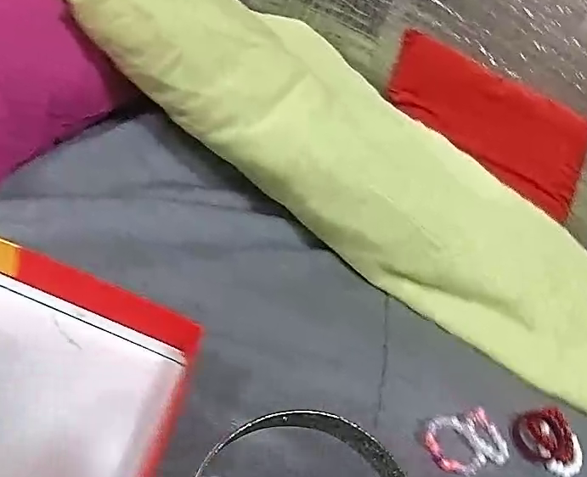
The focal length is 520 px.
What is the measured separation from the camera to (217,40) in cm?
39.7

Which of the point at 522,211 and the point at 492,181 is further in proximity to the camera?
the point at 492,181

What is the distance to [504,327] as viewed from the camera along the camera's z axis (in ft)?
1.543

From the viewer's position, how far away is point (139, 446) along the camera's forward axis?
219 millimetres

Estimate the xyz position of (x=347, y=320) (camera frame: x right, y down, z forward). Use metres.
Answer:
(0.042, 0.061, 0.395)

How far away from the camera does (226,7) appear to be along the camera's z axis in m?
0.429

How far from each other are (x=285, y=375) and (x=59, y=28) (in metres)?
0.338

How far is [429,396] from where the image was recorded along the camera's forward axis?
0.365 m

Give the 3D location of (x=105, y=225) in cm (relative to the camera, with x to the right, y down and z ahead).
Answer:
(-13.1, -1.2, 35.3)

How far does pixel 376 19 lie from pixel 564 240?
1.888 ft

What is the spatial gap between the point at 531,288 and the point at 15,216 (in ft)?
1.491

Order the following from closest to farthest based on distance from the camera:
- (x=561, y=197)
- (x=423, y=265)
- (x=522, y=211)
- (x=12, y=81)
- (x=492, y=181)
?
(x=12, y=81) < (x=423, y=265) < (x=522, y=211) < (x=492, y=181) < (x=561, y=197)

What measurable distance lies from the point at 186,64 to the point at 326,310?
0.220m

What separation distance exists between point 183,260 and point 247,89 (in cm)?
15.1

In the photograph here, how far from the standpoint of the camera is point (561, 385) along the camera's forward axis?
1.542 ft

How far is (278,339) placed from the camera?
339mm

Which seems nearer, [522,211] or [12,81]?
[12,81]

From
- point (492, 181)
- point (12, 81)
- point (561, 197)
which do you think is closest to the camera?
point (12, 81)

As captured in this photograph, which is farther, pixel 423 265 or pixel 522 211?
pixel 522 211

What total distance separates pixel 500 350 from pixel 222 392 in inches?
12.00

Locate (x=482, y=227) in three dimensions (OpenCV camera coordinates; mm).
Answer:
(177, -17, 469)

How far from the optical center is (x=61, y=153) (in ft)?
1.318

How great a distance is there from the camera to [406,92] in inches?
36.45
